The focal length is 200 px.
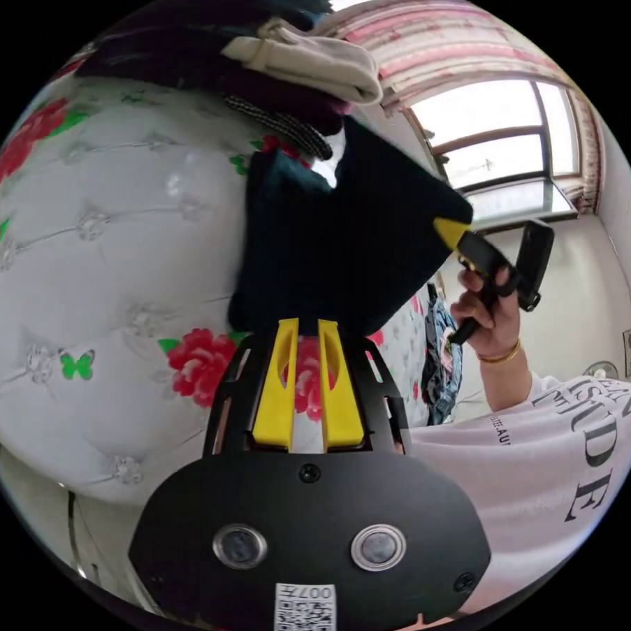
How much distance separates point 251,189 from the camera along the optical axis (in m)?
0.260

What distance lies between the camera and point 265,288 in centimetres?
24.6

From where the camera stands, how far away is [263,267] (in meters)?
0.246

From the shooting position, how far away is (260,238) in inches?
9.85

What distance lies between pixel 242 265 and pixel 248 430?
0.222 m

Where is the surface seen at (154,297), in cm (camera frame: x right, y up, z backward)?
(-16.5, 2.0, -16.1)

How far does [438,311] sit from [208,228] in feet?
3.751

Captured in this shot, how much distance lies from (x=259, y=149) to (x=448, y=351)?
112.0cm

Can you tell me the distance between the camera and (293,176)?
0.306 meters

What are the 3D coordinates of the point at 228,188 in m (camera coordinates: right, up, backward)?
(-0.126, 0.185, -0.236)

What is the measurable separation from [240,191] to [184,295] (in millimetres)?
179

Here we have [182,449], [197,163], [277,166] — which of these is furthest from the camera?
[277,166]

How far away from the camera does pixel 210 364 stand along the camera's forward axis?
0.194 metres

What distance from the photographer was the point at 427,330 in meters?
0.894

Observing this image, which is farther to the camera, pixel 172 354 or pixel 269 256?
pixel 269 256

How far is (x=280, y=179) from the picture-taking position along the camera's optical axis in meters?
0.287

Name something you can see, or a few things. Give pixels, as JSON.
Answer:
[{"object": "bed", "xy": [102, 273]}, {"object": "window", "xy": [500, 148]}, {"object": "green shirt", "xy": [340, 259]}]

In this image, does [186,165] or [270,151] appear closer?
[186,165]
